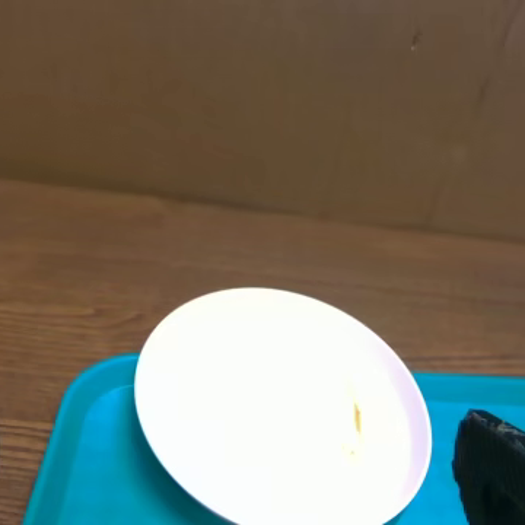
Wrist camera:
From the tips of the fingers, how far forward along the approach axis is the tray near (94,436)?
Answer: About 0.137 m
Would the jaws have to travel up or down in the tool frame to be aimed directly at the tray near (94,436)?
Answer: Down
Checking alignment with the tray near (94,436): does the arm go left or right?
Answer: Left
